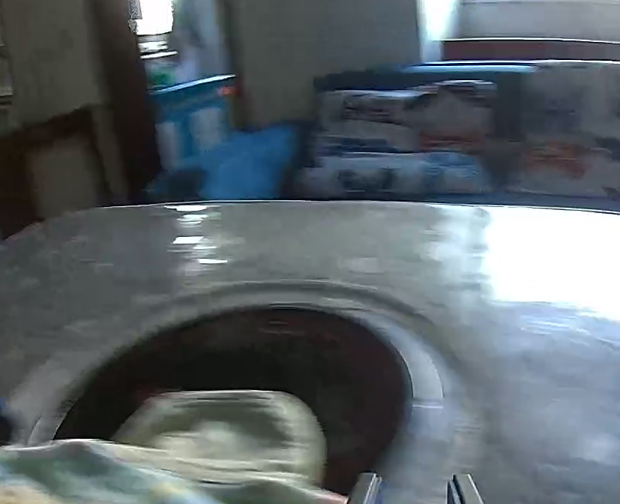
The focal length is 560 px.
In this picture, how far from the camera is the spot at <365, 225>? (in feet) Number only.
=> 1.7
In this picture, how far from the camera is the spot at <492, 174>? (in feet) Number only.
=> 5.6
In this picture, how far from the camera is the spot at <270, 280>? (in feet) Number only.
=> 1.4
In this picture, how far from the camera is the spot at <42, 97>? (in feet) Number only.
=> 9.2
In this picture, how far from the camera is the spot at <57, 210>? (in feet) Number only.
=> 10.2
